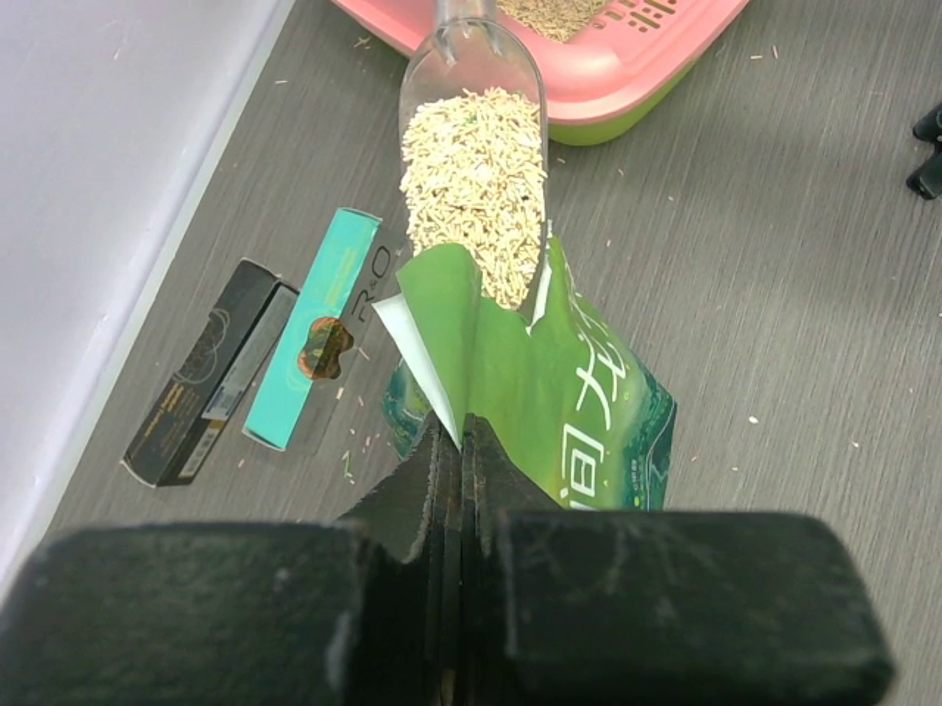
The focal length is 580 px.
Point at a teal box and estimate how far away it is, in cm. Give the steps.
Position in the image: (351, 271)
Edge pixels: (274, 447), (375, 217)
Apparent size = √((375 − 274)² + (447 − 217)²) = 251 px
Physical size ≈ 18.7 cm
Distance = focal length × physical size / apparent size = 580 × 18.7 / 251 = 43.2 cm
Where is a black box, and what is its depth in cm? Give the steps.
Position in the image: (187, 418)
Edge pixels: (147, 485), (273, 275)
Apparent size = √((273 − 147)² + (485 − 275)²) = 245 px
Physical size ≈ 18.6 cm
Distance = focal length × physical size / apparent size = 580 × 18.6 / 245 = 44.0 cm
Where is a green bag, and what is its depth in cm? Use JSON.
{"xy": [580, 415], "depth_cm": 22.6}
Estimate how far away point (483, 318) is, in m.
0.17
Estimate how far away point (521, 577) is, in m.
0.03
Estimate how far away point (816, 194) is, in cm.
40.8
